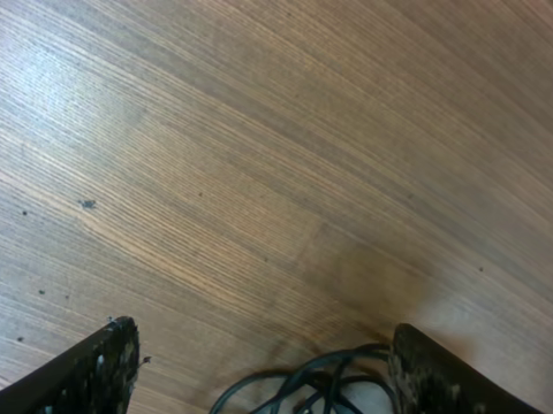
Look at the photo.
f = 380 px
**Question:** I'd like the distance from the camera to pixel column 512, row 116.
**Answer:** 34.8 cm

**Question:** What's the distance between pixel column 413, row 277 and pixel column 434, row 155?
**Answer:** 11.1 cm

**Question:** What's the camera depth reading for pixel column 240, row 140?
**Answer:** 29.3 cm

**Question:** What's the as-the-crow-flies distance from pixel column 512, row 116 to pixel column 240, row 140?
**Answer:** 25.5 cm

**Question:** Please report the distance between the lens and pixel column 240, row 98.
**Answer:** 29.0 cm

**Question:** Please tell me the depth of pixel column 192, row 197 as seen from the camera.
**Answer:** 28.8 cm

**Question:** What's the distance to pixel column 413, row 277 from the camera position?
**Answer:** 33.8 cm

**Question:** Camera-to-pixel column 434, row 155 range?
**Answer:** 33.3 cm

